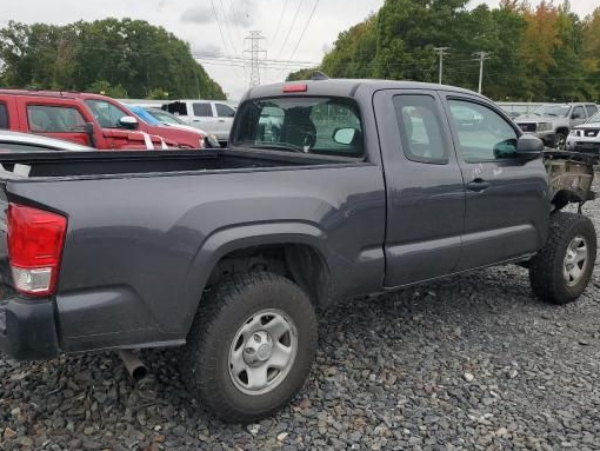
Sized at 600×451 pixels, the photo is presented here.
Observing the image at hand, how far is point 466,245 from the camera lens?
406 cm

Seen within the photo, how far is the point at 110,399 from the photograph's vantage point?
10.6ft

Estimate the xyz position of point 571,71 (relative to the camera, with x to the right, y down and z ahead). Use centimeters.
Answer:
(2941, -1674, 6391)

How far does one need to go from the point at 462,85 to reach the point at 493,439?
61.5m

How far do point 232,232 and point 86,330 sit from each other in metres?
0.81

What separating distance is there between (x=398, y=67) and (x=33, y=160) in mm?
59217

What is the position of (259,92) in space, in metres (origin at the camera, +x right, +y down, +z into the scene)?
(-0.32, -1.04, 4.48)

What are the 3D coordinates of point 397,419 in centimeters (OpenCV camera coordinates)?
(53, 107, 318)

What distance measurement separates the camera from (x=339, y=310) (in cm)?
470

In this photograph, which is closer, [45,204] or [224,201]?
[45,204]

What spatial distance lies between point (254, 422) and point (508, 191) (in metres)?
2.57

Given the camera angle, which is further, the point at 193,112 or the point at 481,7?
the point at 481,7

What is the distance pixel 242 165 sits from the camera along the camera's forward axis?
14.5 ft

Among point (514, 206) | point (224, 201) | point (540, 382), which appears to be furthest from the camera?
point (514, 206)

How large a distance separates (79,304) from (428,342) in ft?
8.61

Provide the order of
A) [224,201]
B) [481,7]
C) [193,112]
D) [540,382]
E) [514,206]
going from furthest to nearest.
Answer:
[481,7]
[193,112]
[514,206]
[540,382]
[224,201]

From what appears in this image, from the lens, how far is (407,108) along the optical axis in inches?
151

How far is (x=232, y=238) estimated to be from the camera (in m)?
2.78

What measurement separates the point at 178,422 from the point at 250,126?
2.38 metres

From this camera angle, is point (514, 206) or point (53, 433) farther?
point (514, 206)

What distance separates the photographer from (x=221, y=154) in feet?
15.2

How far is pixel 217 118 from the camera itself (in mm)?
21253

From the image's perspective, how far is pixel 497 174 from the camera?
14.0 feet
